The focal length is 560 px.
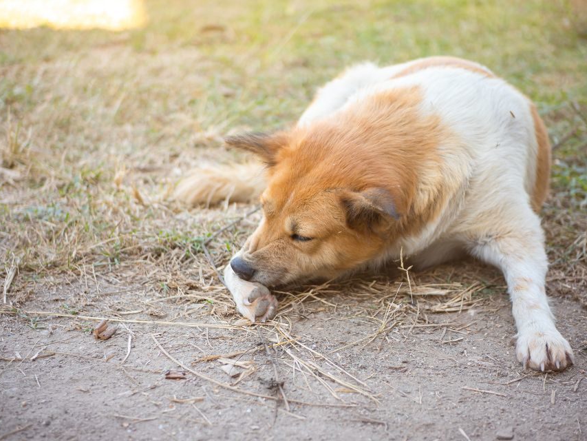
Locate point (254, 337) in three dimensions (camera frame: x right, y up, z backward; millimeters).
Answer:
(-203, -603, -2894)

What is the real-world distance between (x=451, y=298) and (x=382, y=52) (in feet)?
15.4

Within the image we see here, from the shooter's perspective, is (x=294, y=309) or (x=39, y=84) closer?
(x=294, y=309)

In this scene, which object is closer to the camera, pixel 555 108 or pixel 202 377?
pixel 202 377

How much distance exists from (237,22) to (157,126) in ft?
11.8

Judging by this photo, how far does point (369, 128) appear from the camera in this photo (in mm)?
3264

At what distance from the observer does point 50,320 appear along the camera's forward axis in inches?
117

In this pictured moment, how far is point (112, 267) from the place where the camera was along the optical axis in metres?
3.47

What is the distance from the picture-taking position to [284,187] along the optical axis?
3.08 meters

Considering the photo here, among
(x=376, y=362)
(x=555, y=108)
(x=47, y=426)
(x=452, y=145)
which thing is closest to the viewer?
(x=47, y=426)

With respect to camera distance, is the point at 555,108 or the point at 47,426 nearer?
the point at 47,426

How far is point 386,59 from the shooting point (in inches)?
272

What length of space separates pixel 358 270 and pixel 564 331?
47.0 inches

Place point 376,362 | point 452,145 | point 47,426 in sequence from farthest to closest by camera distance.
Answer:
point 452,145 > point 376,362 > point 47,426

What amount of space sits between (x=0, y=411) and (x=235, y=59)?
17.8 ft

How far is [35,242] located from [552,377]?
3109 mm

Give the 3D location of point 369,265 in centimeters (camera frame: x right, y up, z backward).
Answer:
(46, -27, -340)

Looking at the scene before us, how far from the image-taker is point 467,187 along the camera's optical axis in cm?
327

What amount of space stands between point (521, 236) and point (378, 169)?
3.35 ft

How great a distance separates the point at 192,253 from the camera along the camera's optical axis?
11.9ft

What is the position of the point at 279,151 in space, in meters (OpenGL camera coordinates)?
(-0.08, 0.41, -3.33)

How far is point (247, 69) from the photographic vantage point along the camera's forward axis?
6.70 metres

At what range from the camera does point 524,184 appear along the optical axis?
366 cm
